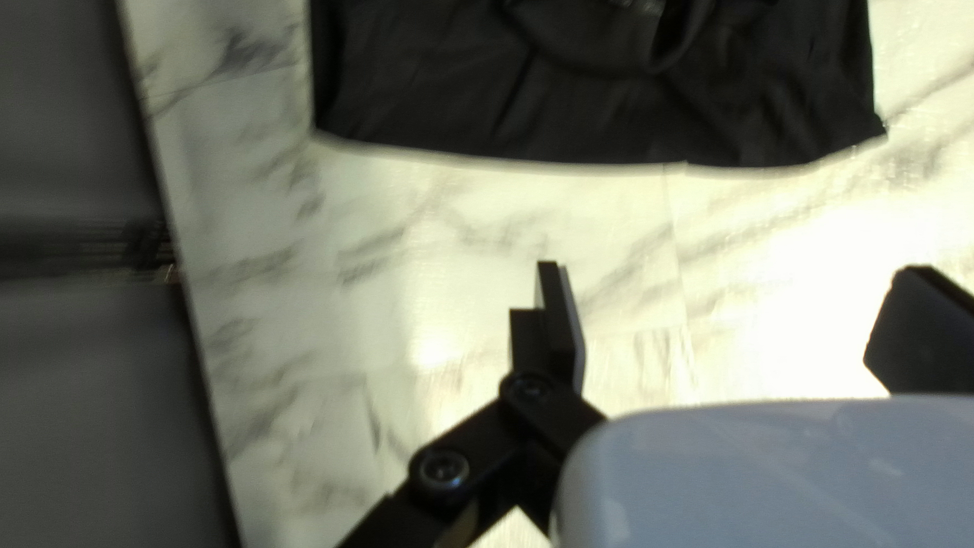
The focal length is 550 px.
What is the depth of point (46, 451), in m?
0.40
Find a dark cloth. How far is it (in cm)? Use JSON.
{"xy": [711, 82], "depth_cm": 46.0}
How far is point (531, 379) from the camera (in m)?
0.10
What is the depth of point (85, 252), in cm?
45.4
